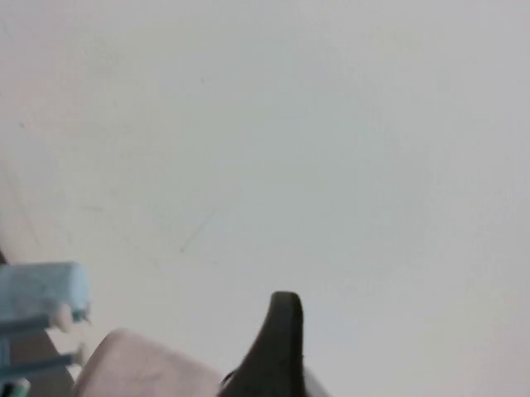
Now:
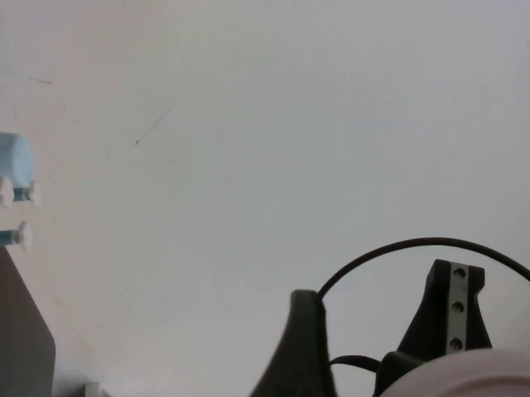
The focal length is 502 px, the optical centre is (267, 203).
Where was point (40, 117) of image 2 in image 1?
[92, 239]
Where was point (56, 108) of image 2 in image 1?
[106, 230]
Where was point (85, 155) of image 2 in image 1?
[135, 269]
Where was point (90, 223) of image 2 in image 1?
[144, 334]
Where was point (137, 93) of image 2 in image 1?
[178, 206]
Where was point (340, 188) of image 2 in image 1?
[383, 269]
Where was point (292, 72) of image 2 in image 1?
[318, 167]
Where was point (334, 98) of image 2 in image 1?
[362, 185]
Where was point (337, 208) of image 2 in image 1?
[383, 289]
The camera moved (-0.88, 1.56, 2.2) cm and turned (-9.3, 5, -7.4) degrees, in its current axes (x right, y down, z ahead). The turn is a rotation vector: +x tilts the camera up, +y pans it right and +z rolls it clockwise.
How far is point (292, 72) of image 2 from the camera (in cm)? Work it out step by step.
In image 1: (318, 167)
Lens distortion: small
Without the rotation = (318, 167) rotated by (9.3, -5, 7.4) degrees = (284, 88)
Disparity in y = 88 − 72 = 16 px
Pixels from centre = 88 − 203 = -115 px
Depth = (focal length × move down − pixels from centre × move ahead) / disparity = (502 × 1.56 − (-115) × 2.2) / 16 = (783.12 − (-253)) / 16 = 1036.12 / 16 = 64.8 cm
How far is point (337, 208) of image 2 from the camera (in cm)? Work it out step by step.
In image 1: (383, 289)
Lens distortion: small
Without the rotation = (383, 289) rotated by (9.3, -5, 7.4) degrees = (330, 217)
Disparity in y = 217 − 208 = 9 px, too small to triangulate
Estimated depth ≈ 79.8 cm
